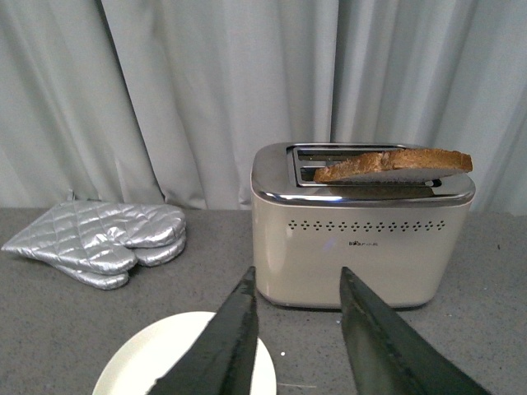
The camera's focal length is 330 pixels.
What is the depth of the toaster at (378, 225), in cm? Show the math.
Actual size: about 23.5 cm
Opposite edges: (252, 225), (462, 225)
Size in the image = 462 - 252 = 210 px
Distance from the camera = focal length * actual size / size in the image = 330 * 23.5 / 210 = 36.9 cm
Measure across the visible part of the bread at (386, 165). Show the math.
Actual size: about 12.9 cm
Opposite edges: (328, 166), (472, 164)
Size in the image = sqrt((472 - 328)^2 + (166 - 164)^2) = 144 px
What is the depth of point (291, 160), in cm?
41.4
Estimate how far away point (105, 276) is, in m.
0.466
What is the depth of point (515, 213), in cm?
65.4
